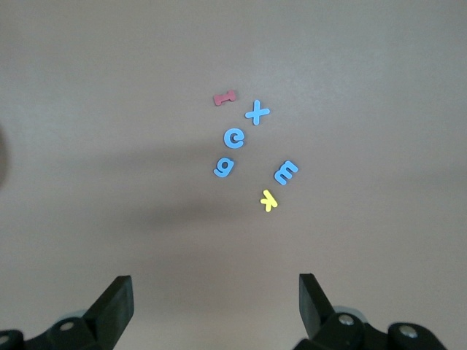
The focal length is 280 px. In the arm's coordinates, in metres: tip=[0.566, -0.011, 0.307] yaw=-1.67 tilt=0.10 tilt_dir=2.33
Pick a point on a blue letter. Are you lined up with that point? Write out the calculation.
Blue letter: at (222, 170)
Where the gripper would land: (239, 175)
Gap right in the picture ~ -0.026 m
Gap up in the picture ~ 0.008 m
Picture right, in the arm's axes = (cos(yaw), sin(yaw)) = (cos(-1.67), sin(-1.67)) = (-0.099, -0.995)
Picture up, in the arm's axes = (-sin(yaw), cos(yaw)) = (0.995, -0.099)
Move = gap right * picture right + gap up * picture up = -0.026 * (-0.099, -0.995) + 0.008 * (0.995, -0.099) = (0.011, 0.025) m
Target = tip + move = (0.566, -0.011) + (0.011, 0.025) = (0.577, 0.014) m
Length of the move = sqrt(0.011**2 + 0.025**2) = 0.027 m
Lined up (within 0.02 m)? 0.027 >= 0.02, so no
